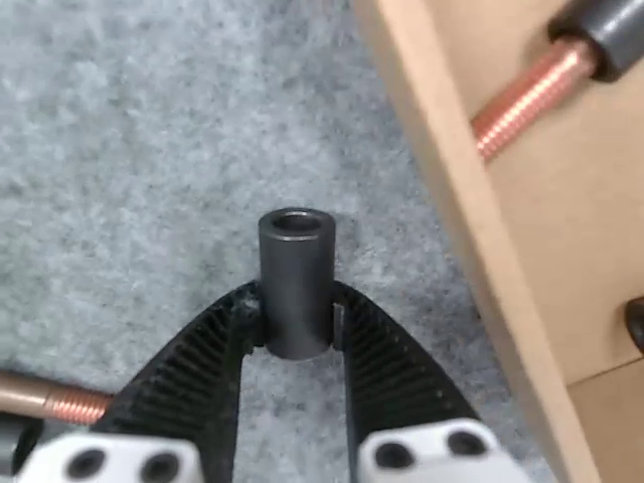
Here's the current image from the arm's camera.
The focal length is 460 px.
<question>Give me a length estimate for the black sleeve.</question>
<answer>around 3.9 centimetres</answer>
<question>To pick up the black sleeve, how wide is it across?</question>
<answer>around 1.9 centimetres</answer>
